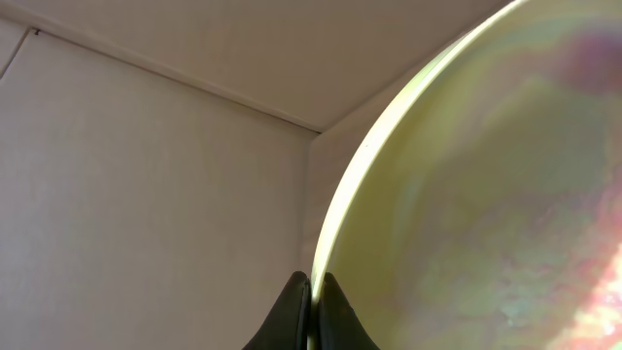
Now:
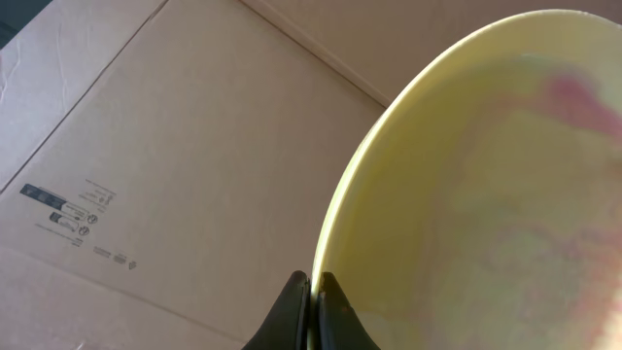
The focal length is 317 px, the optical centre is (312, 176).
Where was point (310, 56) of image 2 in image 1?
[190, 89]
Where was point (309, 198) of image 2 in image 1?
[231, 226]
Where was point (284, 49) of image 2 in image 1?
[159, 88]
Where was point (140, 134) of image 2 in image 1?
[15, 221]
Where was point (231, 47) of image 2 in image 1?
[100, 100]
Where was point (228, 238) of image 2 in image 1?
[157, 295]
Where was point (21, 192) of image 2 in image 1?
out of view
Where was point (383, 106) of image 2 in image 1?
[276, 117]
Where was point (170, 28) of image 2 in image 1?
[19, 97]
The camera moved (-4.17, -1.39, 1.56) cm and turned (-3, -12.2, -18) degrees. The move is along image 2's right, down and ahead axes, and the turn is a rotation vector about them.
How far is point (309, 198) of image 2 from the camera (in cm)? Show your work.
Same point in image 1: (231, 226)
Lens distortion: small
With the camera's turn undone = (231, 226) rotated by (3, 12.2, 18) degrees = (291, 192)
Parallax in x = 291 − 309 = -18 px
Pixels from centre = 291 − 312 = -21 px
Depth = (focal length × move right − pixels from centre × move ahead) ÷ parallax = (317 × (-4.17) − (-21) × 1.56) ÷ (-18) = (-1321.89 − (-32.76)) ÷ (-18) = -1289.13 ÷ (-18) = 71.6 cm
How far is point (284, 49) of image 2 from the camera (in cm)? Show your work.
Same point in image 1: (159, 88)
Lens distortion: small
With the camera's turn undone = (159, 88) rotated by (3, 12.2, 18) degrees = (267, 45)
Parallax in x = 267 − 284 = -17 px
Pixels from centre = 267 − 312 = -45 px
Depth = (focal length × move right − pixels from centre × move ahead) ÷ parallax = (317 × (-4.17) − (-45) × 1.56) ÷ (-17) = (-1321.89 − (-70.2)) ÷ (-17) = -1251.69 ÷ (-17) = 73.6 cm
